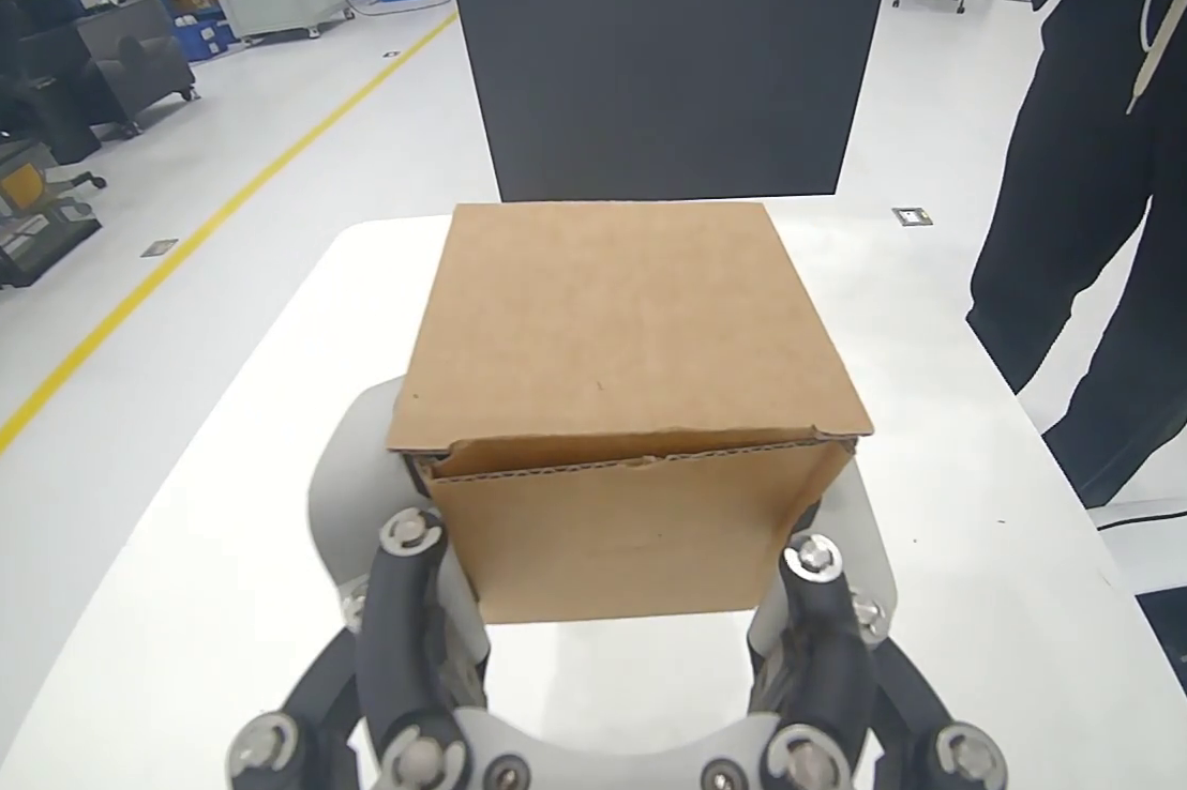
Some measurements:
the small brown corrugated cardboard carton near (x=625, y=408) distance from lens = 8.9 cm.
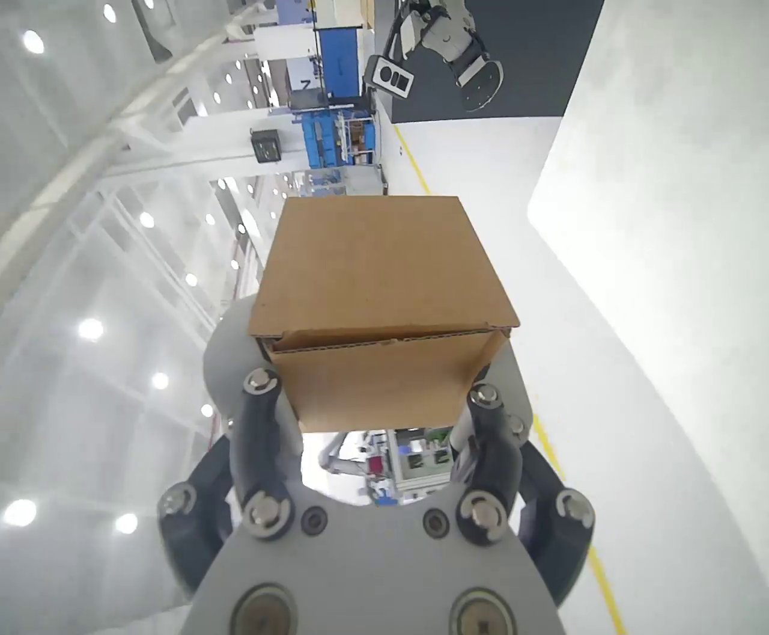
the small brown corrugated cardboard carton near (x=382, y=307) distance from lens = 9.0 cm.
